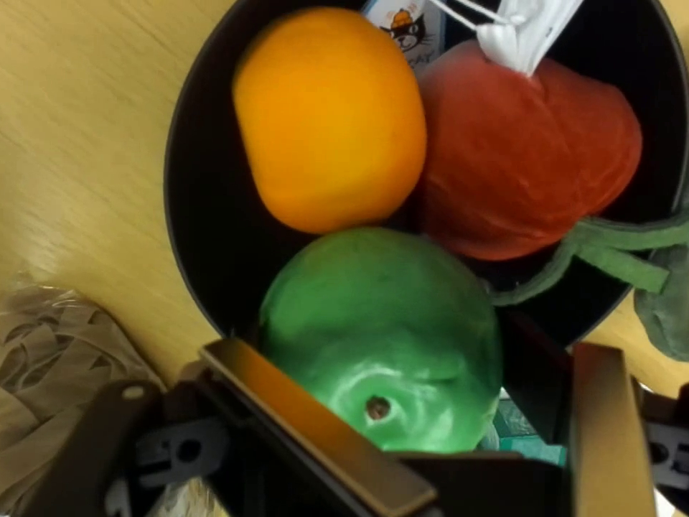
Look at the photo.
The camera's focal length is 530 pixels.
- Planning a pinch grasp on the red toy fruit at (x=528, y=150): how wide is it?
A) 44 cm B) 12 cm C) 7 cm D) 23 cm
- C
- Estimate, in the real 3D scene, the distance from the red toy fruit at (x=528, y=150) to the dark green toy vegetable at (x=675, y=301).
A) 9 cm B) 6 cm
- A
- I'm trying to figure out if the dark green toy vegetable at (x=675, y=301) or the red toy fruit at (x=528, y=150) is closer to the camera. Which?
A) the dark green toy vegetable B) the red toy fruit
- B
